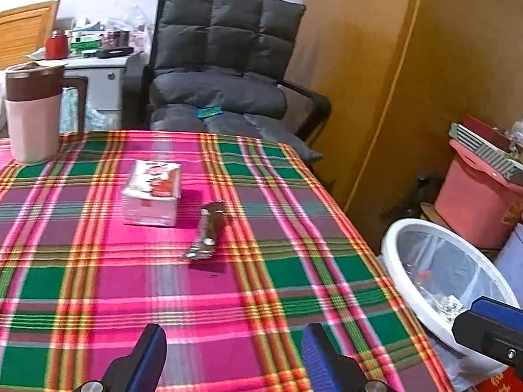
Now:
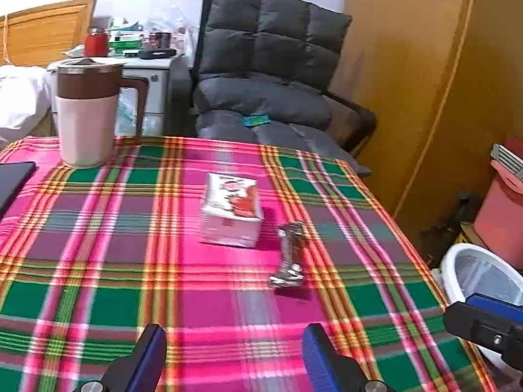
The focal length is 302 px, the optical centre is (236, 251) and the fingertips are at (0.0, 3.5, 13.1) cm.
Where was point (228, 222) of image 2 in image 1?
[147, 203]
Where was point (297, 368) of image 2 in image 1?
[201, 336]
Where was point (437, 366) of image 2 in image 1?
[366, 338]
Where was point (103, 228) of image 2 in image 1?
[41, 216]
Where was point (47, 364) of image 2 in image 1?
out of view
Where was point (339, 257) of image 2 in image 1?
[263, 232]
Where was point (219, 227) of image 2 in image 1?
[139, 208]
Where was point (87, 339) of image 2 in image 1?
[16, 311]
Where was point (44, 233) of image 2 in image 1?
out of view
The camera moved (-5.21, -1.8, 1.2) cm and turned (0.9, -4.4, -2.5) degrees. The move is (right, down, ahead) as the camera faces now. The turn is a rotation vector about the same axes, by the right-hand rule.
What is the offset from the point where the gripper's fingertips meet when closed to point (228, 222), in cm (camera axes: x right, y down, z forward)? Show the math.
Same point in image 1: (147, 203)
Lens distortion: too large to triangulate
Depth by eye ≈ 25.6 cm
Right of the camera = (x − centre x) × depth ÷ focal length = (228 − 236) × 25.6 ÷ 302 = -0.7 cm
Down from the camera = (y − centre y) × depth ÷ focal length = (222 − 251) × 25.6 ÷ 302 = -2.5 cm
Offset = (right, down, depth) − fingertips = (-0.7, -2.5, 25.6) − (0.0, 3.5, 13.1) = (-0.7, -6.0, 12.5) cm
Would closing now pinch that exact spot? no
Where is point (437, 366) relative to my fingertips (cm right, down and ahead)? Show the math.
Same point in image 1: (366, 338)
Lens distortion: too large to triangulate
Depth by eye ≈ 20.1 cm
Right of the camera ≈ 17.1 cm
Down from the camera ≈ 9.8 cm
Offset = (right, down, depth) − fingertips = (17.1, 9.8, 20.1) − (0.0, 3.5, 13.1) = (17.1, 6.3, 7.0) cm
Would closing now pinch that exact spot? no
